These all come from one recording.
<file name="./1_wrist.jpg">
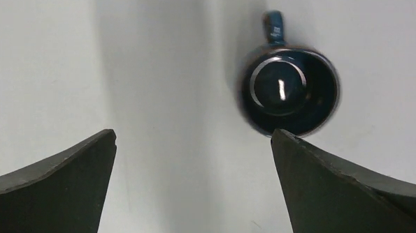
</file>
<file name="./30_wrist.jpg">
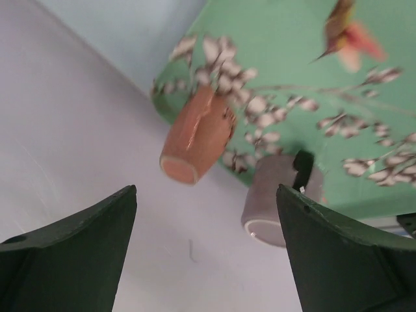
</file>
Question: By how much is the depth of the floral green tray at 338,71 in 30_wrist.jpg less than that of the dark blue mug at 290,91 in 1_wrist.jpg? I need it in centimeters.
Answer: 4.9 centimetres

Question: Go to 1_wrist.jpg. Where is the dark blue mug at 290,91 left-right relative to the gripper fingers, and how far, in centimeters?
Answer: right 9.1 centimetres

